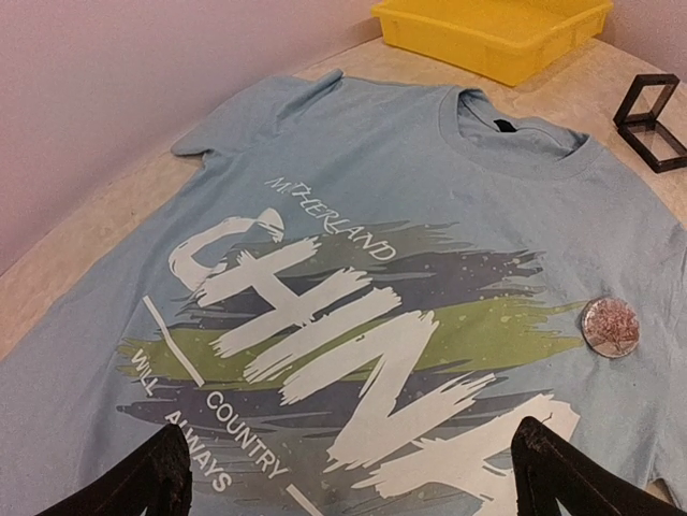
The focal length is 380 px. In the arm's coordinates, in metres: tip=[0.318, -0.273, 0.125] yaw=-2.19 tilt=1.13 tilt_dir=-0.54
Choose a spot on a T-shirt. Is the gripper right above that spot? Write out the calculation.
T-shirt: at (347, 309)
Where the gripper would land: (383, 479)
Offset right in the image ≈ -0.017 m
Offset up in the image ≈ 0.110 m
Image right, in the arm's axes = (cos(yaw), sin(yaw)) = (cos(-2.19), sin(-2.19)) = (-0.580, -0.814)
Image up, in the arm's axes = (-sin(yaw), cos(yaw)) = (0.814, -0.580)
Move = offset right * image right + offset up * image up = -0.017 * (-0.580, -0.814) + 0.110 * (0.814, -0.580) = (0.099, -0.050) m
Target = tip + move = (0.318, -0.273) + (0.099, -0.050) = (0.417, -0.323) m
Distance to move = sqrt(0.099^2 + (-0.050)^2) = 0.111 m
Lined up (within 0.02 m)? 0.111 >= 0.02, so no
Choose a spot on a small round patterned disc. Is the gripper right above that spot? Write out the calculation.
Small round patterned disc: at (609, 319)
Where the gripper would land: (383, 479)
Offset right in the image ≈ 0.154 m
Offset up in the image ≈ 0.073 m
Image right, in the arm's axes = (cos(yaw), sin(yaw)) = (cos(-2.19), sin(-2.19)) = (-0.580, -0.814)
Image up, in the arm's axes = (-sin(yaw), cos(yaw)) = (0.814, -0.580)
Move = offset right * image right + offset up * image up = 0.154 * (-0.580, -0.814) + 0.073 * (0.814, -0.580) = (-0.030, -0.168) m
Target = tip + move = (0.318, -0.273) + (-0.030, -0.168) = (0.288, -0.441) m
Distance to move = sqrt((-0.030)^2 + (-0.168)^2) = 0.171 m
Lined up (within 0.02 m)? 0.171 >= 0.02, so no
